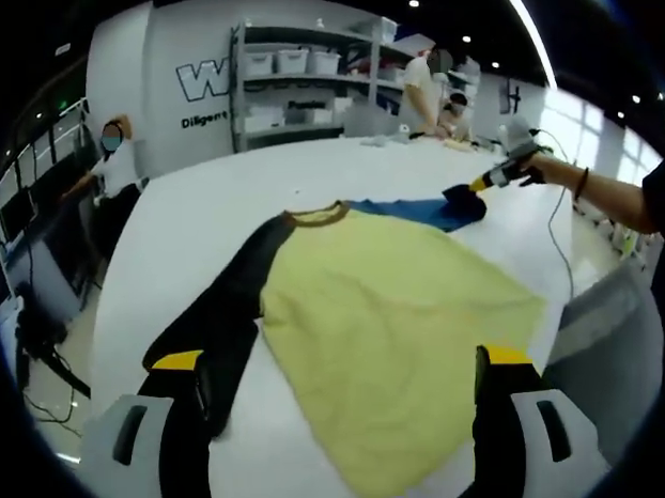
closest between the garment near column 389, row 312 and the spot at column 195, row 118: garment near column 389, row 312
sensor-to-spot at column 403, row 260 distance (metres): 0.329
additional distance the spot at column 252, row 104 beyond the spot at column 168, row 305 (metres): 1.873
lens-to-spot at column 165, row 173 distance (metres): 1.900
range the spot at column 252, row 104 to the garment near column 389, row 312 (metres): 2.745
